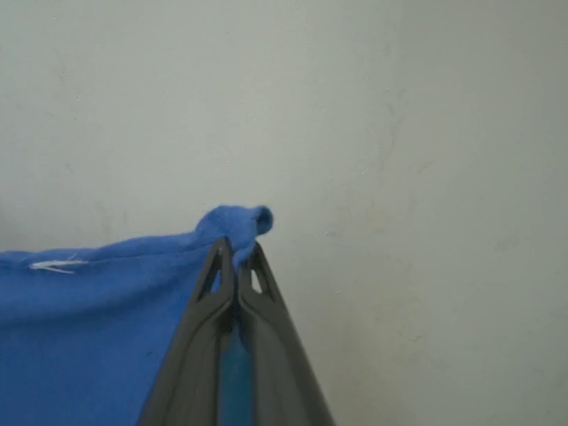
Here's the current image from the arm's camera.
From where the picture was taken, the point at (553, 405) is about 35.2 centimetres away.
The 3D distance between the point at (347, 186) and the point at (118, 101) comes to 18.6 centimetres.
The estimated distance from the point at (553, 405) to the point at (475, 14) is 36.5 centimetres.
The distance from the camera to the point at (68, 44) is 23.4 centimetres.
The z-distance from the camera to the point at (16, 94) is 24.4 centimetres.
